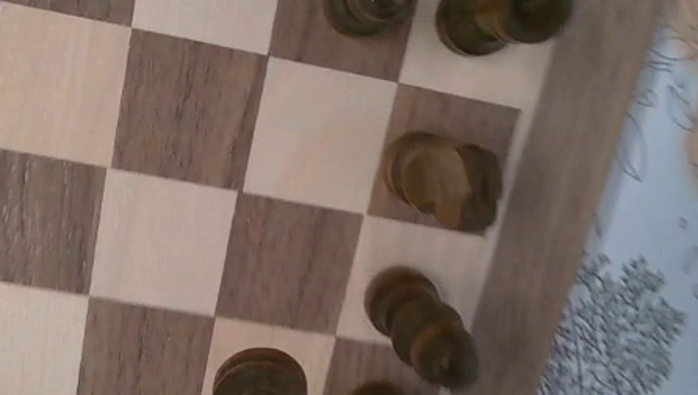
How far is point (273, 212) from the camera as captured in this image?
0.15 metres

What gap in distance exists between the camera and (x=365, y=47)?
15.3 centimetres

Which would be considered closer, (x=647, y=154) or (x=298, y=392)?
(x=298, y=392)

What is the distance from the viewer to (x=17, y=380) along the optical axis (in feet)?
0.49

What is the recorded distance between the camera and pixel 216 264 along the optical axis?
0.15 m

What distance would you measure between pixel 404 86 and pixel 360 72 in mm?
11

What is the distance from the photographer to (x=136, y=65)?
0.471 ft

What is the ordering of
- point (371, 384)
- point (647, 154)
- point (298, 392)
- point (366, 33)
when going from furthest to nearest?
1. point (647, 154)
2. point (371, 384)
3. point (366, 33)
4. point (298, 392)

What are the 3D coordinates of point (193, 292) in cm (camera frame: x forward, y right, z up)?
(15.4, -3.7, -2.2)

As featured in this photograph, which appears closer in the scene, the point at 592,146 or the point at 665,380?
the point at 592,146

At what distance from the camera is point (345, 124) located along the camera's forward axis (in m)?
0.15

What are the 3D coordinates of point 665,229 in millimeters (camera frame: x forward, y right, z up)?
(204, 88, -10)

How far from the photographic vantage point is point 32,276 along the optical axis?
0.15 meters

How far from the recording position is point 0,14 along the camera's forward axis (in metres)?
0.14

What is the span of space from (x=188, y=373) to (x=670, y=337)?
0.14 metres

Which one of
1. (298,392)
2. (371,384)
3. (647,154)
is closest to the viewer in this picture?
(298,392)

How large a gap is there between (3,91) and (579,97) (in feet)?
0.42

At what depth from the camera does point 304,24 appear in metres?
0.15

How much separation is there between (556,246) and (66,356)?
12.1cm

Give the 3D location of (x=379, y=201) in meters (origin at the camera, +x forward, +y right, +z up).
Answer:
(0.160, 0.006, -0.001)

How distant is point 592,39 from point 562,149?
0.082 ft

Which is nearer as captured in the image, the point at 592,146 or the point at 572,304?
the point at 592,146
